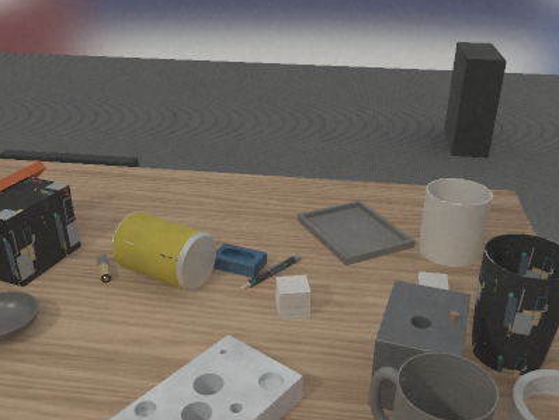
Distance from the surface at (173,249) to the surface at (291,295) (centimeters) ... 14.8
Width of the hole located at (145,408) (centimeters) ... 1.9
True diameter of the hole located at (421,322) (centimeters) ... 1.9
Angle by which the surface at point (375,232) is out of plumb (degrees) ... 89
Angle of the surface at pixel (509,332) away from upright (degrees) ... 3
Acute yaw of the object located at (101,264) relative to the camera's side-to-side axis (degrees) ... 70
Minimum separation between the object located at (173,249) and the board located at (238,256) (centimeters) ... 1.0
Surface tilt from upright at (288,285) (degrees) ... 89
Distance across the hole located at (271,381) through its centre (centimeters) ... 2.4
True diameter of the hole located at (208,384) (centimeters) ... 2.8
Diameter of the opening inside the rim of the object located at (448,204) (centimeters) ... 8.0
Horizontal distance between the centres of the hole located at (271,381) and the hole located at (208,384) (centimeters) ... 5.8
